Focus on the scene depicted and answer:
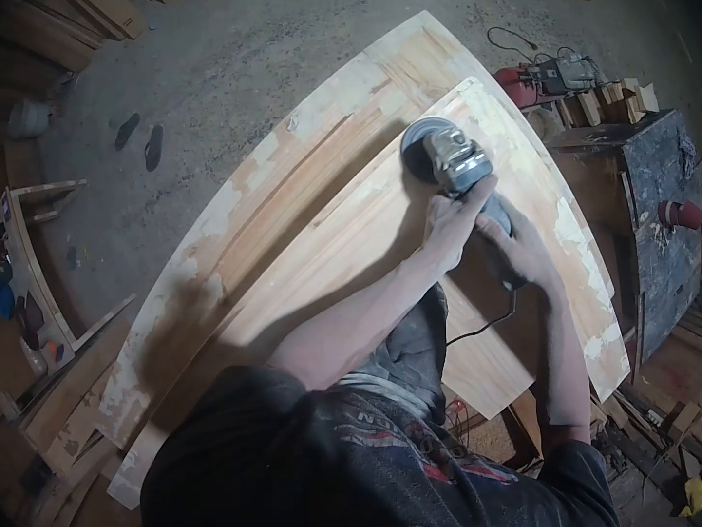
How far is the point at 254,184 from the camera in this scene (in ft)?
2.349

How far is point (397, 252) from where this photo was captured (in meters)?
0.483

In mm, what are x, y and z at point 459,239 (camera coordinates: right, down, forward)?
(139, -32, 369)

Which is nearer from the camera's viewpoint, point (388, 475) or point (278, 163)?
point (388, 475)

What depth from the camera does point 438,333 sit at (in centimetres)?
67.8

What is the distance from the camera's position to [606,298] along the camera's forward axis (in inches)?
20.67

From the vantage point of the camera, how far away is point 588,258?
19.45 inches

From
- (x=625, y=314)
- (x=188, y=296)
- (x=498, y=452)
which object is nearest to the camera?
(x=188, y=296)

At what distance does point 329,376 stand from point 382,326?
92 millimetres

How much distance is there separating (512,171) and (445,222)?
20.7 centimetres

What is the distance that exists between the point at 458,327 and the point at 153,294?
37.80 inches

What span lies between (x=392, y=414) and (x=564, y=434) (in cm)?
24.6

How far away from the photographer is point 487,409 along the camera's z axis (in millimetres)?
961

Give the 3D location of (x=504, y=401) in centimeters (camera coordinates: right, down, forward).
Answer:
(57.2, 52.6, 93.6)

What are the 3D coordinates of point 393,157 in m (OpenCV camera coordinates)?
(0.064, -0.166, 0.442)

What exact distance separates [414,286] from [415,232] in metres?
0.127

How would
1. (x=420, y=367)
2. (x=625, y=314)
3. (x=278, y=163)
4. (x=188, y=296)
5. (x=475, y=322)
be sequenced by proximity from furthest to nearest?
(x=625, y=314)
(x=475, y=322)
(x=188, y=296)
(x=278, y=163)
(x=420, y=367)

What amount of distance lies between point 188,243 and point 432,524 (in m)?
0.821

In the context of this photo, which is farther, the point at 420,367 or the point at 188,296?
the point at 188,296

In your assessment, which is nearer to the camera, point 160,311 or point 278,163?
point 278,163

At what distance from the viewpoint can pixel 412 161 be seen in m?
0.444

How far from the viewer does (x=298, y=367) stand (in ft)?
1.126

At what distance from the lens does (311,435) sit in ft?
0.680
